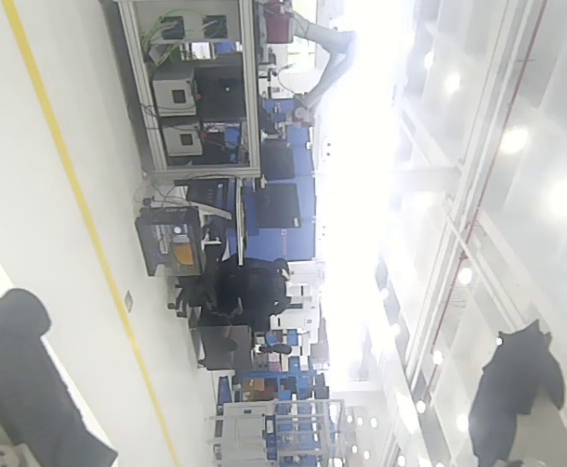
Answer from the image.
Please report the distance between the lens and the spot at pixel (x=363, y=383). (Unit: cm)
702

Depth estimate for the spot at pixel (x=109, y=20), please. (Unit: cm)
298

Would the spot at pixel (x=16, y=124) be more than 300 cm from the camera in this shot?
nope

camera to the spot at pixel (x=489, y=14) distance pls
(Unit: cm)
728

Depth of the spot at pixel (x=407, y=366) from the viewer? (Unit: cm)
750

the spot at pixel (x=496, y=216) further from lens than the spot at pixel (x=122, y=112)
yep

